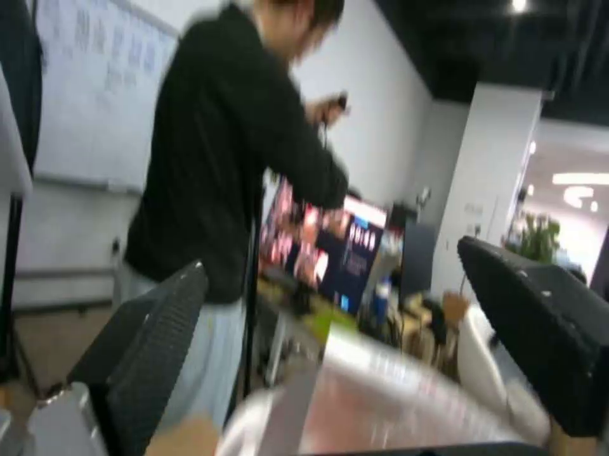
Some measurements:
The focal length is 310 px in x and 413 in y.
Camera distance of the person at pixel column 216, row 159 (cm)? 73.4cm
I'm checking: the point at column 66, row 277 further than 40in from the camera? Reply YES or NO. YES
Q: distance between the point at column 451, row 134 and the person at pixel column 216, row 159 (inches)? 208.2in
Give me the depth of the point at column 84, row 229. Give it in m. 2.212m
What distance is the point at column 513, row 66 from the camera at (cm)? 456.1cm
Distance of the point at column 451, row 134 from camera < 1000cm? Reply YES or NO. YES
